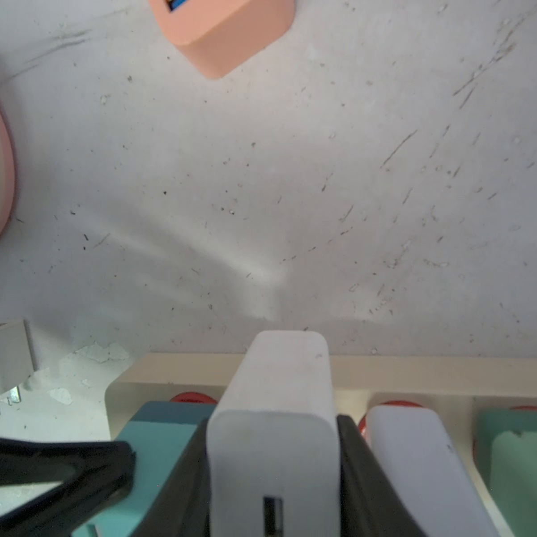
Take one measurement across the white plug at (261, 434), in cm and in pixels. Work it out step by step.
Physical span ≈ 3.1 cm
Edge pixels: (206, 434), (337, 434)
Span in pixels = 337 - 206 = 131 px
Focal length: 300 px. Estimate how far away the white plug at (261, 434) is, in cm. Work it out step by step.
Depth = focal length · physical span / span in pixels = 300 · 3.1 / 131 = 7.1 cm
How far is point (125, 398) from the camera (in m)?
0.14
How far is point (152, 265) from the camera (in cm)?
15.3
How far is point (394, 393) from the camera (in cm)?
12.5
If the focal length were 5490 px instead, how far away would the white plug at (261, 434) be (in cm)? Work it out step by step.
Depth = focal length · physical span / span in pixels = 5490 · 3.1 / 131 = 129.9 cm
